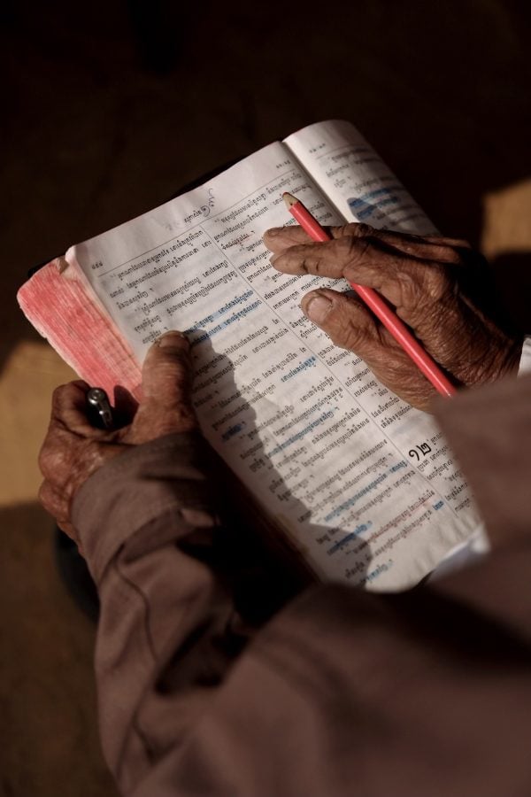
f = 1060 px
The red pencil at (378, 305) and the open book at (270, 355) are 2 inches apart.
The open book at (270, 355) appears at a camera distance of 20 inches.
The red pencil at (378, 305) sits 20 inches from the camera.
The z-distance from the camera to the point at (381, 482) is 19 inches.
Seen from the camera, the point at (257, 362) lies at a depth of 20 inches.
